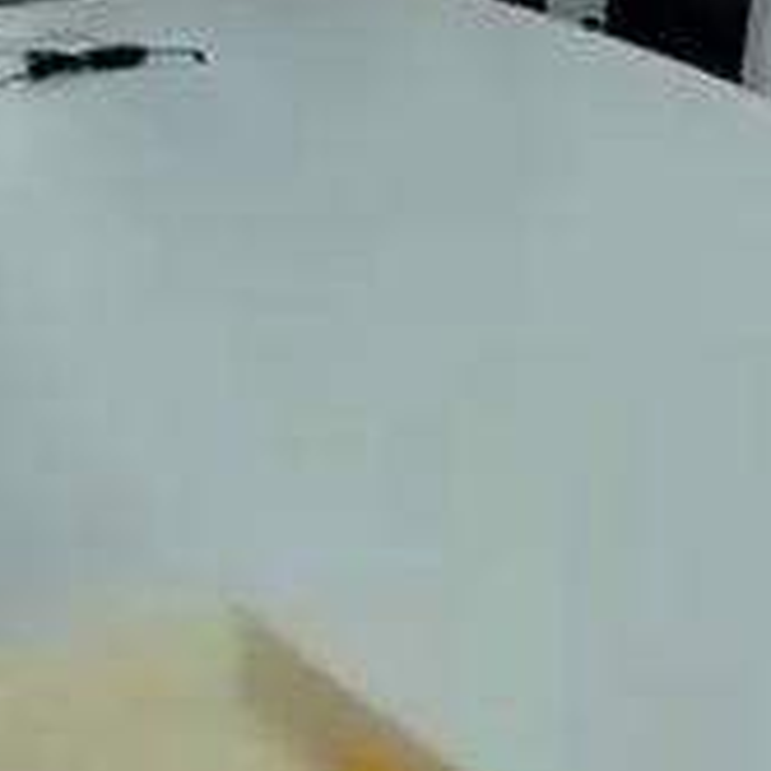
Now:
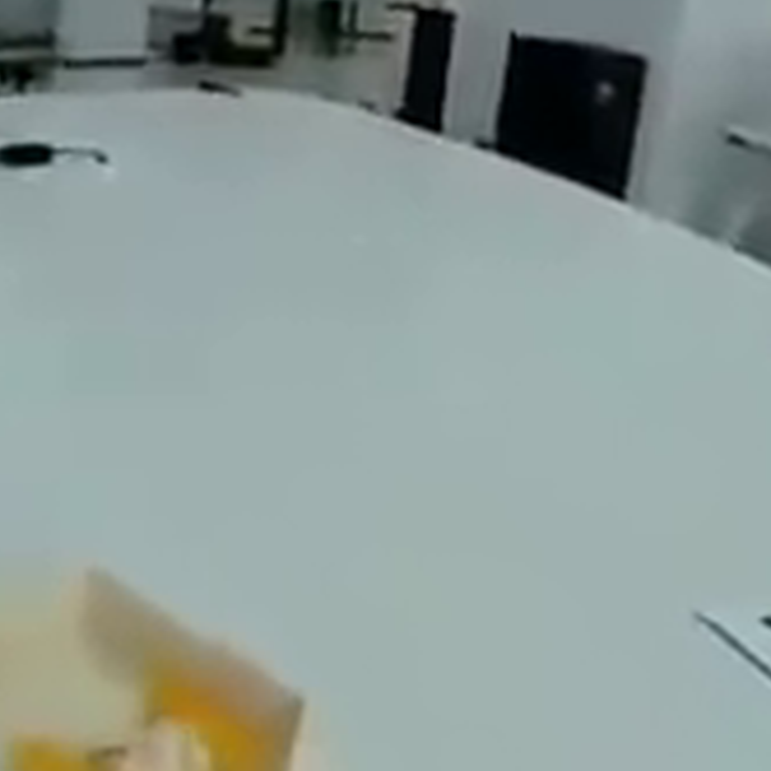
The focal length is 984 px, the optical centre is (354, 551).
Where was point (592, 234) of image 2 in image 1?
[739, 136]
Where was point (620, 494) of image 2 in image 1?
out of view
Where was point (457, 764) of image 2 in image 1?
out of view
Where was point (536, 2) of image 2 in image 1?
out of view
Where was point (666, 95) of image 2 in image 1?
out of view
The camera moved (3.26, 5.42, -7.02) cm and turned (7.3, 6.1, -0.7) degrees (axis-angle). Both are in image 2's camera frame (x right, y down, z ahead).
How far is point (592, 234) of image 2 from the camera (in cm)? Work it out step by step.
Same point in image 1: (739, 136)
Lens distortion: too large to triangulate
Depth by eye ≈ 103.8 cm
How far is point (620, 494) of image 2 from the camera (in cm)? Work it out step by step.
Same point in image 1: out of view, so can't triangulate
Depth by eye ≈ 53.6 cm
